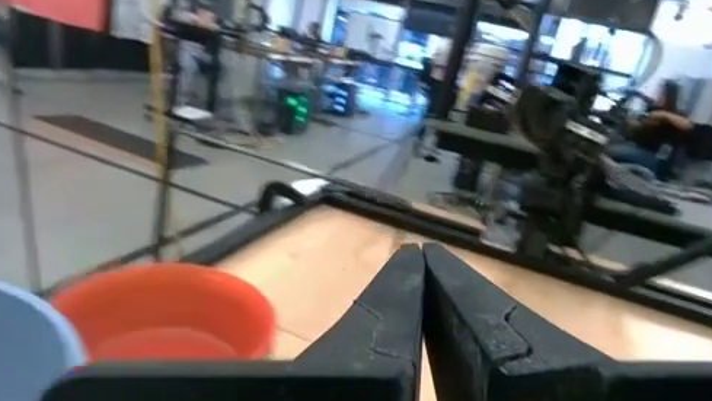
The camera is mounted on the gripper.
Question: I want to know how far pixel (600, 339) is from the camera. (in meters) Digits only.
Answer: 0.57

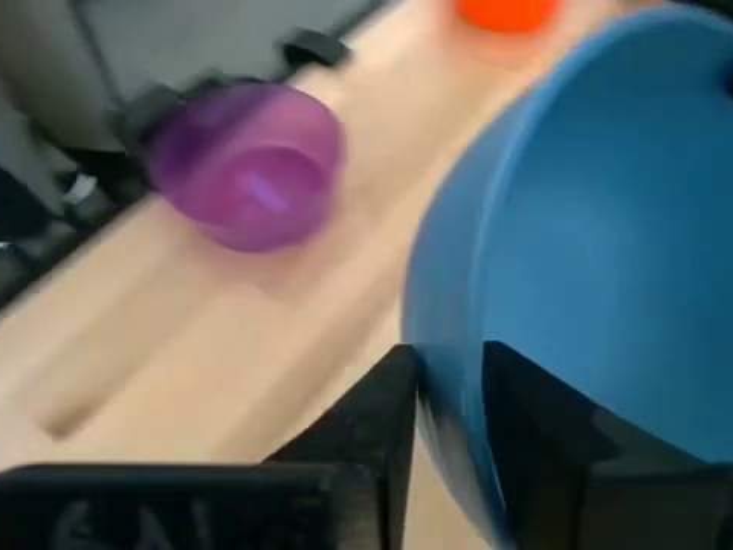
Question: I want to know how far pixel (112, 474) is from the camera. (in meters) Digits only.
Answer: 0.04

